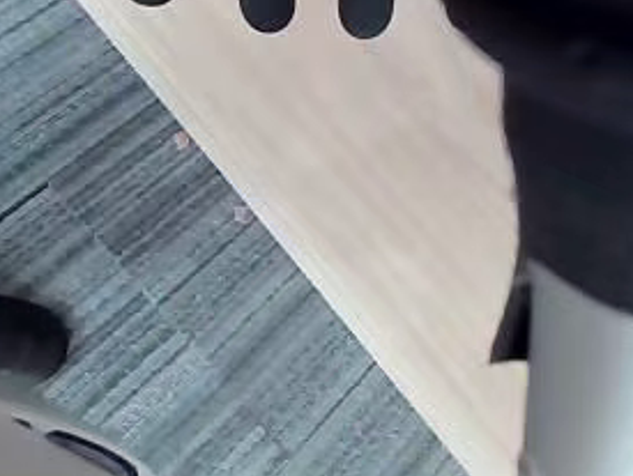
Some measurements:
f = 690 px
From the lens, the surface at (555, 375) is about 65 mm away.
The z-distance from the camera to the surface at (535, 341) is 68 mm.
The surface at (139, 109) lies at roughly 610 mm from the camera.
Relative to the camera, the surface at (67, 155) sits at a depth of 588 mm.
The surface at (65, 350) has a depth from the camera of 583 mm.
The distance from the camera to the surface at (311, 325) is 662 mm.
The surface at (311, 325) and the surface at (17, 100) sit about 322 mm from each other.
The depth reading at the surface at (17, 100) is 576 mm.
